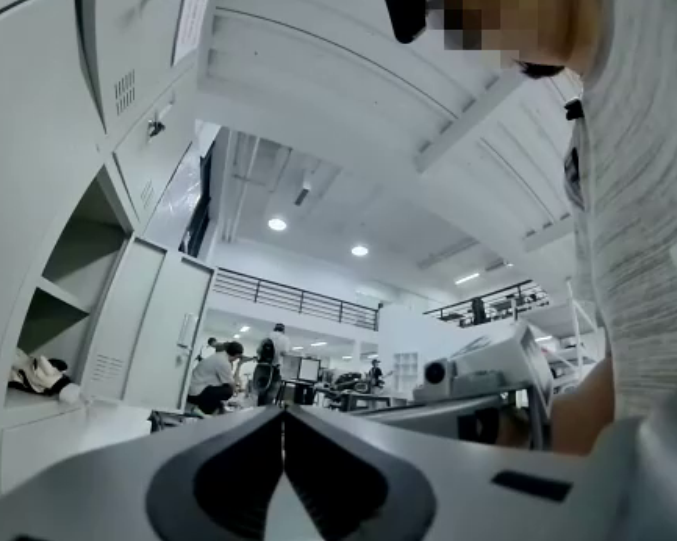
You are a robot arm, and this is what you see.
<question>How far back from the lens is pixel x=122, y=169?</question>
<answer>0.32 meters</answer>
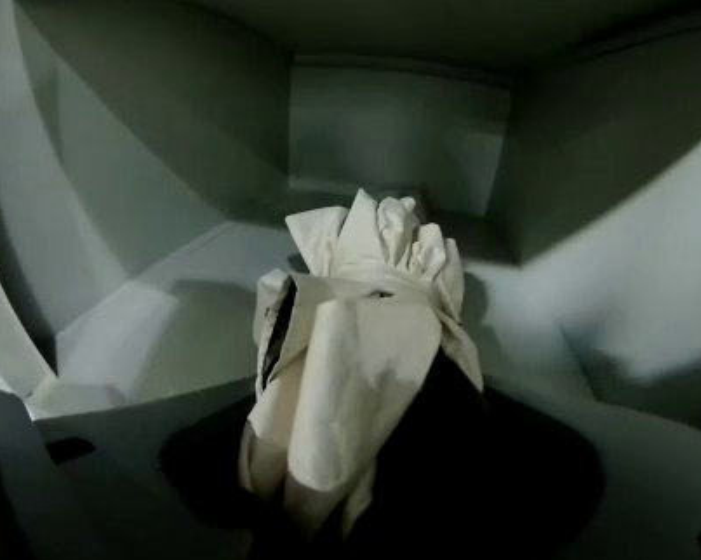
<question>How far back from the lens is pixel x=230, y=44?</question>
<answer>0.19 meters</answer>
